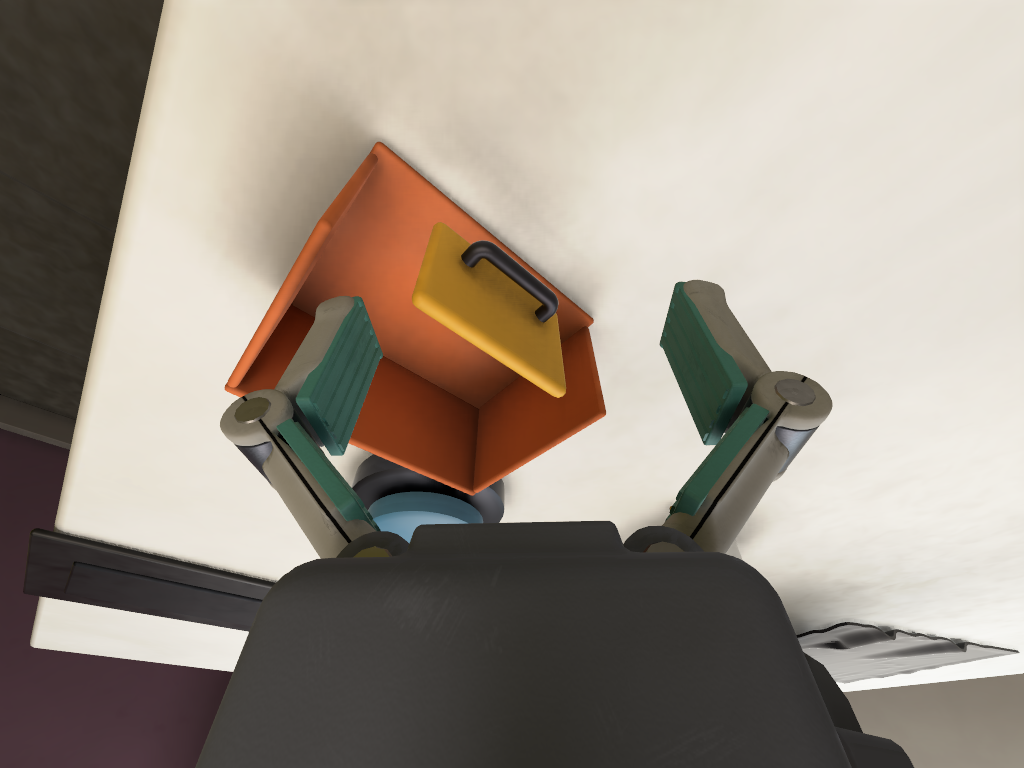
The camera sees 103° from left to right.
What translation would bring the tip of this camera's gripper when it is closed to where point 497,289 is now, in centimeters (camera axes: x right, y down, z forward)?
(-0.7, -1.4, 1.6)

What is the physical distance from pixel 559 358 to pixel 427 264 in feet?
0.194

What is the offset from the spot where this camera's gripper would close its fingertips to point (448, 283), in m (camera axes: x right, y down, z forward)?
(-0.022, -0.011, -0.005)

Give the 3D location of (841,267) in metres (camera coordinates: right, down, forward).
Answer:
(0.161, -0.057, 0.200)

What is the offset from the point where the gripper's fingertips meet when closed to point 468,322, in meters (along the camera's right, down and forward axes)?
(-0.015, 0.002, -0.009)

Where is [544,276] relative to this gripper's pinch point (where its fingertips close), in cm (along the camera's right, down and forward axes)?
(1.4, -3.2, 6.9)

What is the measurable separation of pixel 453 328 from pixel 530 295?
0.054 m

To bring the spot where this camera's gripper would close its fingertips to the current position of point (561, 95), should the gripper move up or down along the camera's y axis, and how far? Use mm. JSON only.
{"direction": "up", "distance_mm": 84}

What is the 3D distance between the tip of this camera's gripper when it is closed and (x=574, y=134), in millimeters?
82

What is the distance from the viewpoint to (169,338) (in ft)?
0.763

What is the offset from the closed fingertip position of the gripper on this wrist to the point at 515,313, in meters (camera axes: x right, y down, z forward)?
(-0.001, -0.005, 0.016)

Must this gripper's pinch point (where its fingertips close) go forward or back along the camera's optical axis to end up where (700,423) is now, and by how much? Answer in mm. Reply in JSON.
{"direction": "back", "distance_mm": 25}

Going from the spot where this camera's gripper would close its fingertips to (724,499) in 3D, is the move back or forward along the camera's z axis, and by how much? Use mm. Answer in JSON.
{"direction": "back", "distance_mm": 58}

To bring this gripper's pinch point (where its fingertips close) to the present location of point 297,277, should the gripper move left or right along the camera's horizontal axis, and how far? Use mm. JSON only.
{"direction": "left", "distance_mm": 70}

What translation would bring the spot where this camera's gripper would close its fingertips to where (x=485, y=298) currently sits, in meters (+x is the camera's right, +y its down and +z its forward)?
(-0.011, -0.008, 0.006)

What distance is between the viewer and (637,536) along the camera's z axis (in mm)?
69

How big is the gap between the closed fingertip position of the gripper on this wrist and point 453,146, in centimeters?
8.1

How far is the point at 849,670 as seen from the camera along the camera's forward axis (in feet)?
2.944

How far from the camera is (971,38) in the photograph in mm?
138

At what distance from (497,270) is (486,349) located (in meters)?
0.044
